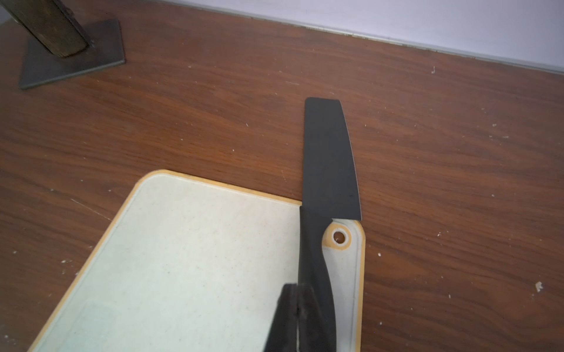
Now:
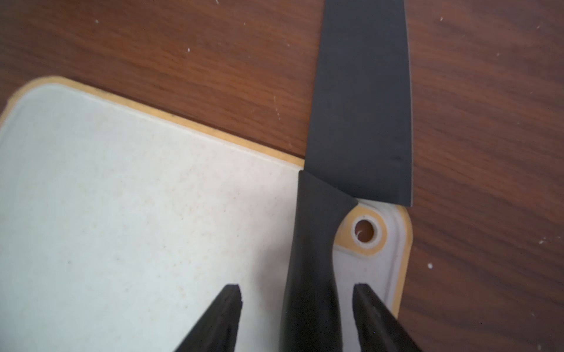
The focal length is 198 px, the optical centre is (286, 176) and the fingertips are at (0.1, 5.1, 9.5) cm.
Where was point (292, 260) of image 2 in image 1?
[300, 257]
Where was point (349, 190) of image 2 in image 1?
[327, 214]
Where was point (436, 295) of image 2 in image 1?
[385, 271]
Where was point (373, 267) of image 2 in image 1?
[346, 257]
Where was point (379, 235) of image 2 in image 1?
[347, 238]
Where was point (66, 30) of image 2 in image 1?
[165, 145]
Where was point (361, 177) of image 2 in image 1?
[333, 207]
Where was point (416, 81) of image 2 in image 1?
[356, 156]
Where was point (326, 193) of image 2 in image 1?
[315, 216]
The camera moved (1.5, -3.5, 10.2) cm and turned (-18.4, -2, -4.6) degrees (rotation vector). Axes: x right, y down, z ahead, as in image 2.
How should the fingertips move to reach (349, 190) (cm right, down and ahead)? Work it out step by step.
Match in image 1: (327, 214)
Lens distortion: small, but non-square pixels can throw off triangulation
Depth by eye ≈ 12.0 cm
Right of the camera = (x - centre x) * depth / focal length = (349 - 286) * 12.0 / 198 = 3.8 cm
Down from the camera = (y - centre y) * depth / focal length = (190 - 176) * 12.0 / 198 = 0.8 cm
From the fingertips = (right, down, depth) - fingertips = (3.8, 0.8, 12.0) - (0.1, 5.1, 9.5) = (3.7, -4.3, 2.5) cm
Between the fingers? no
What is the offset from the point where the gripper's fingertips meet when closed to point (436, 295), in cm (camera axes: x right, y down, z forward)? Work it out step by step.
Match in image 1: (385, 271)
Lens distortion: small
Corrected for the turn = (385, 271) rotated by (18.4, 2, 4.6) degrees = (379, 209)
Shift in y = 209 - 295 = -86 px
Pixels from centre = 209 - 176 = 33 px
Depth = (focal length * move down - pixels from centre * move ahead) / shift = (198 * (-3.5) - 33 * 10.2) / (-86) = (-693 - 336.6) / (-86) = -1029.6 / (-86) = 12.0 cm
Right of the camera ≈ 9.1 cm
Down from the camera ≈ 6.8 cm
From the fingertips = (right, down, depth) - fingertips = (9.1, 6.8, 12.0) - (0.1, 5.1, 9.5) = (9.0, 1.7, 2.5) cm
Between the fingers? no
